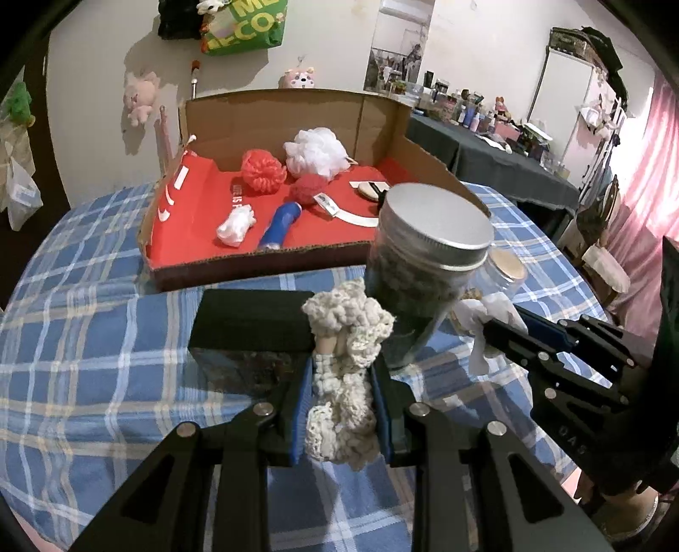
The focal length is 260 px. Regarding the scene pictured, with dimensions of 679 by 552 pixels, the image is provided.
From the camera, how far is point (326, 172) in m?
0.34

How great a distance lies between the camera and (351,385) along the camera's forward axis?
10.3 centimetres

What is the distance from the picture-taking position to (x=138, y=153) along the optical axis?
889 millimetres

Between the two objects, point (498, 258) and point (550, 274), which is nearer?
point (498, 258)

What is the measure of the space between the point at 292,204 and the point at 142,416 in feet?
0.85

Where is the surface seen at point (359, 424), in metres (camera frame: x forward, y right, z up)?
(0.090, 0.007, -0.049)

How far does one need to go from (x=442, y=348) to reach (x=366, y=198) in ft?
0.80

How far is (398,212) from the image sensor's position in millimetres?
106

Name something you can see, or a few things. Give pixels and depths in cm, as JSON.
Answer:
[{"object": "white crumpled wad", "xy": [236, 227], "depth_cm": 24.6}, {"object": "blue tube", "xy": [282, 225], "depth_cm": 26.2}, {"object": "white bath pouf", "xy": [316, 151], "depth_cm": 33.1}, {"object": "black block", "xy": [255, 323], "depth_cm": 13.0}, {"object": "open cardboard box", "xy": [297, 115], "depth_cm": 33.6}]

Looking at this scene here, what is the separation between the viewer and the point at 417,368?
0.644 feet

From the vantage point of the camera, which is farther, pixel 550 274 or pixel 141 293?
pixel 550 274

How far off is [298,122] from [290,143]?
1.79 inches

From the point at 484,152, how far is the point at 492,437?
0.98m

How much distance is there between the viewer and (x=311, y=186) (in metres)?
0.30

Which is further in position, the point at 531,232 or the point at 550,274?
the point at 531,232

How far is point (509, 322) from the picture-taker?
0.487 feet

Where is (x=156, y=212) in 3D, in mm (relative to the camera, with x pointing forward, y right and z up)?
(195, -175, 78)

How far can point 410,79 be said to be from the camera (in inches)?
39.33
